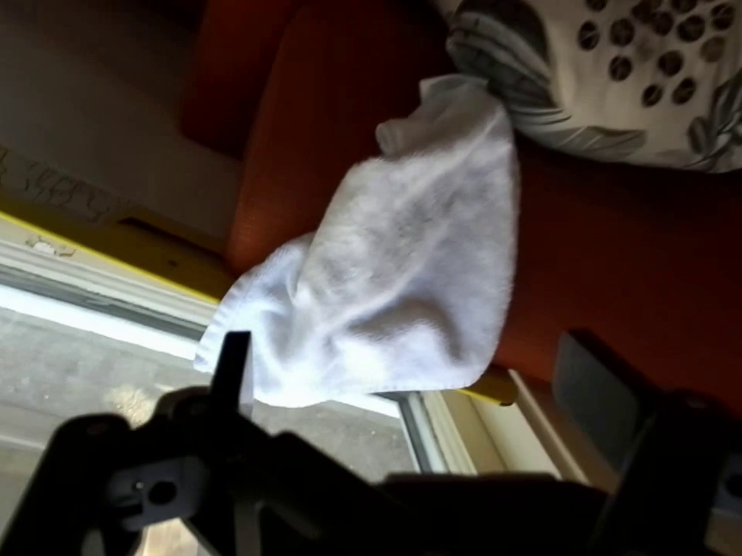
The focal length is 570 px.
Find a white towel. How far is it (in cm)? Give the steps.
Location: (370, 306)
Edge pixels: (287, 406), (515, 157)
Size in the image = sqrt((515 - 287)**2 + (406 - 157)**2) = 338 px
Actual size ~ 25.1 cm
Depth = focal length * actual size / size in the image = 570 * 25.1 / 338 = 42.3 cm
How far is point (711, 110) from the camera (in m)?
0.467
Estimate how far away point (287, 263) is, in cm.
39.7
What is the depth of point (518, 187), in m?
0.427
